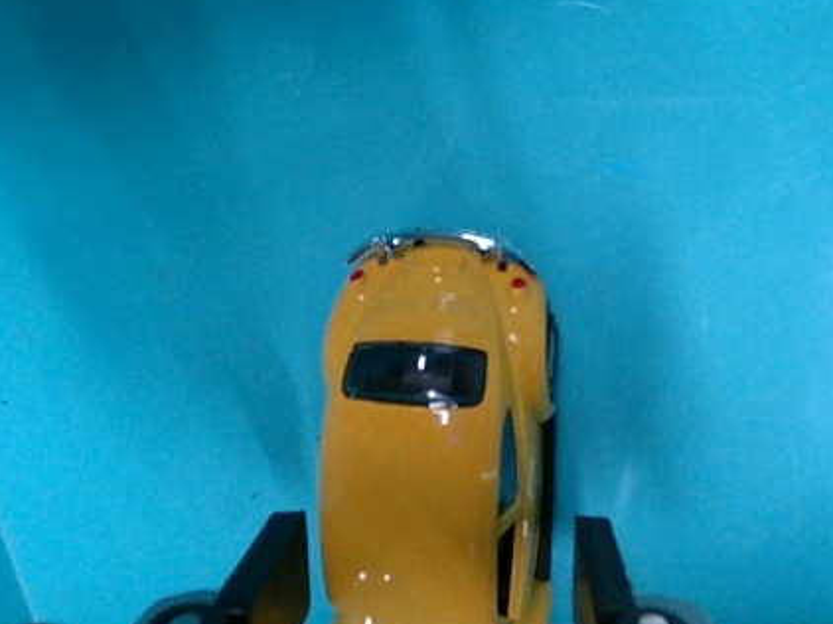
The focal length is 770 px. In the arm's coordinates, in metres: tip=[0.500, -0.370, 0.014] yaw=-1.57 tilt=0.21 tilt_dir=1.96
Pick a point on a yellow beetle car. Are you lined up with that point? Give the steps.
Yellow beetle car: pixel (443, 342)
Going straight down, the gripper lands at: (444, 555)
Offset right in the picture ≈ 0.006 m
Offset up in the picture ≈ 0.053 m
Picture right, in the arm's axes = (cos(yaw), sin(yaw)) = (cos(-1.57), sin(-1.57)) = (0.001, -1.000)
Picture up, in the arm's axes = (-sin(yaw), cos(yaw)) = (1.000, 0.001)
Move = offset right * picture right + offset up * picture up = 0.006 * (0.001, -1.000) + 0.053 * (1.000, 0.001) = (0.053, -0.006) m
Target = tip + move = (0.500, -0.370) + (0.053, -0.006) = (0.553, -0.376) m
Length of the move = sqrt(0.053^2 + (-0.006)^2) = 0.053 m
Lined up (within 0.02 m)? 0.053 >= 0.02, so no
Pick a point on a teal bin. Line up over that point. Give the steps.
Teal bin: pixel (768, 68)
Going straight down, the gripper lands at: (444, 555)
Offset right in the picture ≈ 0.064 m
Offset up in the picture ≈ 0.101 m
Picture right, in the arm's axes = (cos(yaw), sin(yaw)) = (cos(-1.57), sin(-1.57)) = (0.001, -1.000)
Picture up, in the arm's axes = (-sin(yaw), cos(yaw)) = (1.000, 0.001)
Move = offset right * picture right + offset up * picture up = 0.064 * (0.001, -1.000) + 0.101 * (1.000, 0.001) = (0.101, -0.064) m
Target = tip + move = (0.500, -0.370) + (0.101, -0.064) = (0.601, -0.434) m
Length of the move = sqrt(0.101^2 + (-0.064)^2) = 0.120 m
Already lined up (within 0.02 m)? 0.120 >= 0.02, so no
